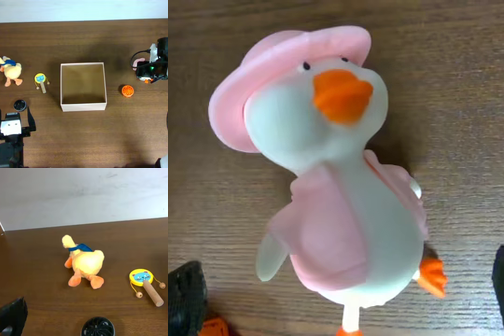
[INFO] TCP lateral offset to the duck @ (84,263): left: 0.03 metres
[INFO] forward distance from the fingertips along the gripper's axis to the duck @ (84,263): 0.22 metres
